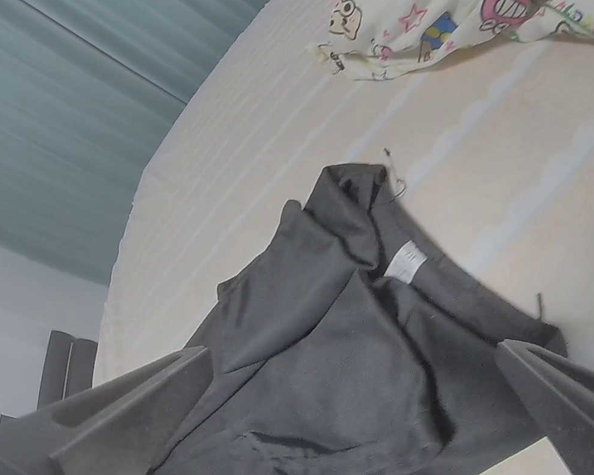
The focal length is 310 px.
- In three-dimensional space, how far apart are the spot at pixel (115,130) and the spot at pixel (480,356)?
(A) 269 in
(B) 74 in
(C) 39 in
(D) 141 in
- (B) 74 in
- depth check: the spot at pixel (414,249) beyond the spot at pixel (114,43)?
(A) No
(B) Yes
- (A) No
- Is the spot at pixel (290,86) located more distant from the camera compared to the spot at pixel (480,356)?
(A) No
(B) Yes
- (B) Yes
